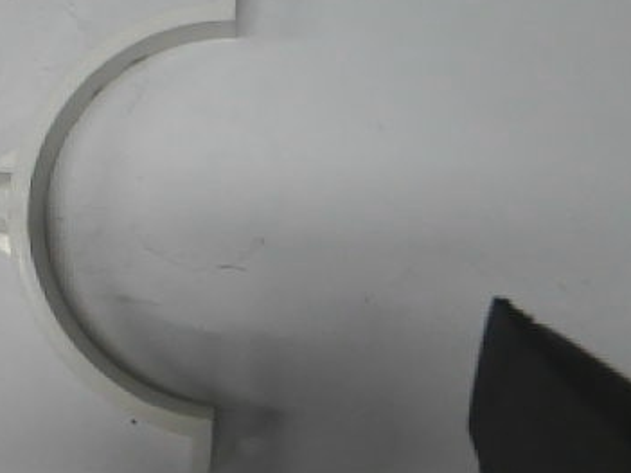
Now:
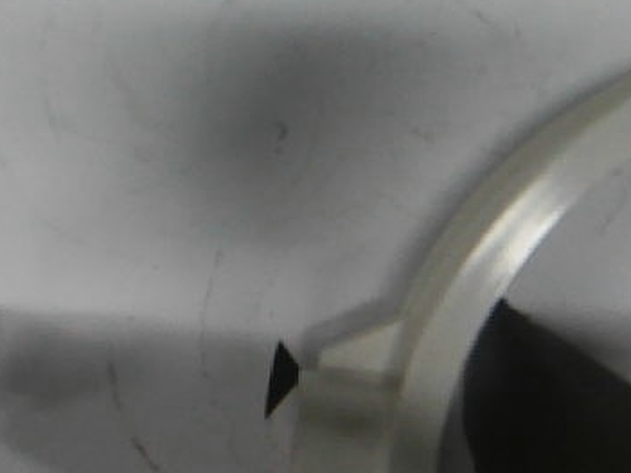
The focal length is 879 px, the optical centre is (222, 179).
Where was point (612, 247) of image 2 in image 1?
[135, 118]
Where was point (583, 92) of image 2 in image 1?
[120, 48]
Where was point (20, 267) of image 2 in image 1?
out of view
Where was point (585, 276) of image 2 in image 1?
[123, 132]
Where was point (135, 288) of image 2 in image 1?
out of view
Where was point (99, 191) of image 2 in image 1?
out of view
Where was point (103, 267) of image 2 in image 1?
out of view
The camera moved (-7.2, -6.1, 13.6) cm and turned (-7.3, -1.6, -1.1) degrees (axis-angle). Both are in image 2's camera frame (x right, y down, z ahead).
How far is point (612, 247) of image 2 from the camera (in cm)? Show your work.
Same point in image 1: (135, 118)
Lens distortion: small
With the camera's turn undone = (135, 118) rotated by (7.3, 1.6, 1.1) degrees = (161, 3)
Disparity in x = 161 - 612 = -451 px
Pixels from centre = 161 - 222 = -61 px
Depth = (focal length * move right - pixels from centre * move ahead) / disparity = (879 * (-7.2) - (-61) * 13.6) / (-451) = (-6328.8 - (-829.6)) / (-451) = -5499.2 / (-451) = 12.2 cm
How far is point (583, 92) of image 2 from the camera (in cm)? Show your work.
Same point in image 1: (120, 48)
Lens distortion: small
With the camera's turn undone = (120, 48) rotated by (7.3, 1.6, 1.1) degrees = (146, -71)
Disparity in x = 146 - 583 = -437 px
Pixels from centre = 146 - 222 = -76 px
Depth = (focal length * move right - pixels from centre * move ahead) / disparity = (879 * (-7.2) - (-76) * 13.6) / (-437) = (-6328.8 - (-1033.6)) / (-437) = -5295.2 / (-437) = 12.1 cm
